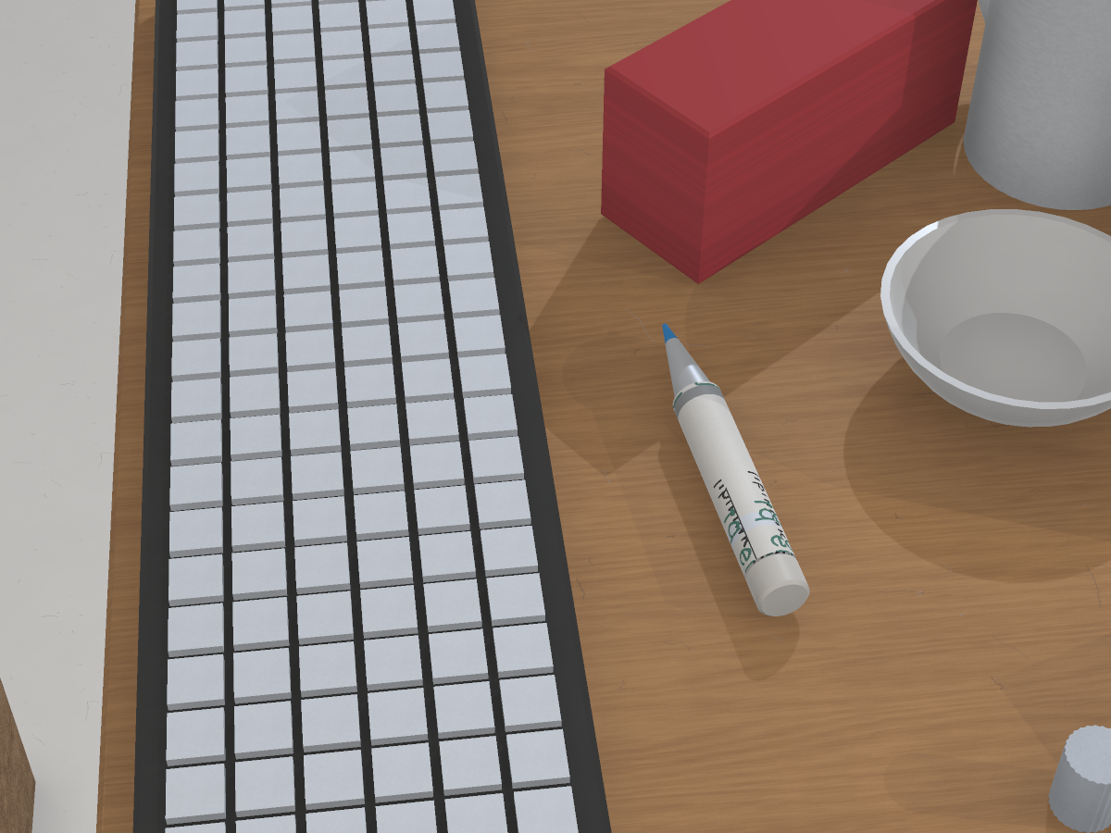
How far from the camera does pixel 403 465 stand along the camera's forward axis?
633 millimetres

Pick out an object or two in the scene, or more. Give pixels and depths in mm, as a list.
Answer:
- marker [734,487]: 624 mm
- keyboard [345,443]: 639 mm

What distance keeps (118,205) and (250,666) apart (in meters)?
1.286

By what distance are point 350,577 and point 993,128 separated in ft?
1.001

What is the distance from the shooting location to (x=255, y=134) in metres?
0.744

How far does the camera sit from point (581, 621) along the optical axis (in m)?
0.608

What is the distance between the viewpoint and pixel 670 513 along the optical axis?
0.638 meters

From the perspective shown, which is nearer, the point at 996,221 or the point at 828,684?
the point at 828,684

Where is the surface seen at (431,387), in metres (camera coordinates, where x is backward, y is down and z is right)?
(-0.653, -0.010, -0.041)

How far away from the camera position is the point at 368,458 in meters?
0.631

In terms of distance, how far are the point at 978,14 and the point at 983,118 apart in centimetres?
10.5

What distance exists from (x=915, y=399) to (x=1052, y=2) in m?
0.146

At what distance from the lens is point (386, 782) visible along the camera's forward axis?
547 mm

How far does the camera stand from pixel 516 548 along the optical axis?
605 millimetres

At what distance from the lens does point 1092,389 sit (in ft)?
2.192

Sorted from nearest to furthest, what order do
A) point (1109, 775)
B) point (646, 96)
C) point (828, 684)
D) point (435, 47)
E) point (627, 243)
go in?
point (1109, 775)
point (828, 684)
point (646, 96)
point (627, 243)
point (435, 47)

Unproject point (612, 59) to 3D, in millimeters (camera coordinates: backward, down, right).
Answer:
(-805, -145, 23)

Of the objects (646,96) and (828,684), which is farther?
(646,96)
